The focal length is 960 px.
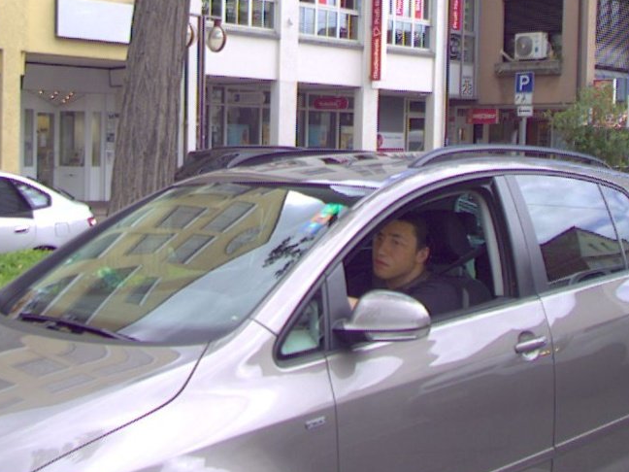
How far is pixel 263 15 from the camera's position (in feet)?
75.7

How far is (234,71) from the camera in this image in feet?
73.7

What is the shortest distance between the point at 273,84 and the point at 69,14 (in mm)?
6167

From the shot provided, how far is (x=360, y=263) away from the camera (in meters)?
4.29

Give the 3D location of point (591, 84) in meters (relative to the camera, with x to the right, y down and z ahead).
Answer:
(7.52, -4.00, 26.96)

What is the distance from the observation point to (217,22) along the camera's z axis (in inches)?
867

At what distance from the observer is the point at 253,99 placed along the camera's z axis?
2460 cm

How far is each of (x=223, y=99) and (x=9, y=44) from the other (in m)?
8.34

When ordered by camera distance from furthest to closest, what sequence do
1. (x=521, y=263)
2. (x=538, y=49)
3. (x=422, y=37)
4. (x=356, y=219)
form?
(x=538, y=49) → (x=422, y=37) → (x=521, y=263) → (x=356, y=219)

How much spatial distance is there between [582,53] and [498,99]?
10.8 ft

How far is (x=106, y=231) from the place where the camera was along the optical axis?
387 cm

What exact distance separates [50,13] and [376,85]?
32.7 ft

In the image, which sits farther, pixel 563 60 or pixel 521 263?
pixel 563 60

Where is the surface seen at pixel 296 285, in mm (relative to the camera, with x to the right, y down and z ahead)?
(-88, 213, 4421)

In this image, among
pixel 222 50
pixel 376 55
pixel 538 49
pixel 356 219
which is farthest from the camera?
pixel 538 49

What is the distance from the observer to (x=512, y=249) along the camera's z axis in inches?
143

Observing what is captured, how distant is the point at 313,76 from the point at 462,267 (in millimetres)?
20945

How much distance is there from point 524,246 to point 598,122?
914 inches

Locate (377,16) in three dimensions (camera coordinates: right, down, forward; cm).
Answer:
(164, -563, 2556)

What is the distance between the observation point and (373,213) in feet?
10.0

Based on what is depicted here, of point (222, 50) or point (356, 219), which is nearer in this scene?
point (356, 219)

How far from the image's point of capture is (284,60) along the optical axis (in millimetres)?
23526

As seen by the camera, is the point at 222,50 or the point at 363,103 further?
the point at 363,103
